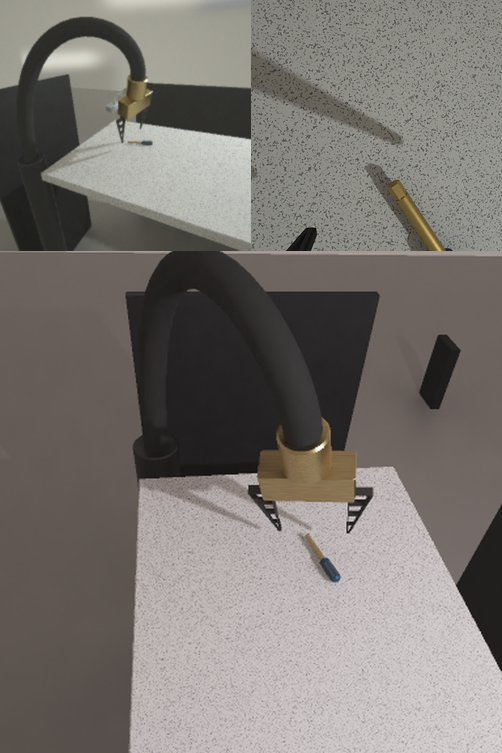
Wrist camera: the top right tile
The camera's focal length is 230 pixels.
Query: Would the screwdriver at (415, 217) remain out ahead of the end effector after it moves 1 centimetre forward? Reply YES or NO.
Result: YES
